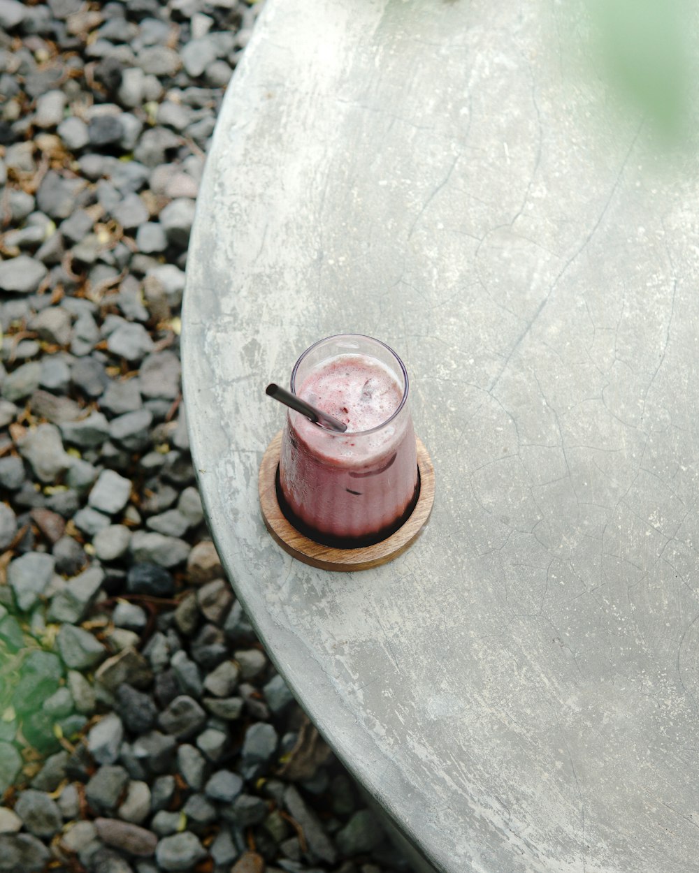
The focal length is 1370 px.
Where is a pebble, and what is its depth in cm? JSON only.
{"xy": [126, 837], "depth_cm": 115.9}
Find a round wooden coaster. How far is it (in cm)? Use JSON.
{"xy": [328, 551], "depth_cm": 82.0}
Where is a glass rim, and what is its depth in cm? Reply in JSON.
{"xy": [349, 353], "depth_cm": 82.2}
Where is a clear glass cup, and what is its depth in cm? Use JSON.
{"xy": [354, 457], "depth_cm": 77.7}
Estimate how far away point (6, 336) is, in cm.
143.8
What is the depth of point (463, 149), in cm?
97.3
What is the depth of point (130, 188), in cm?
155.0
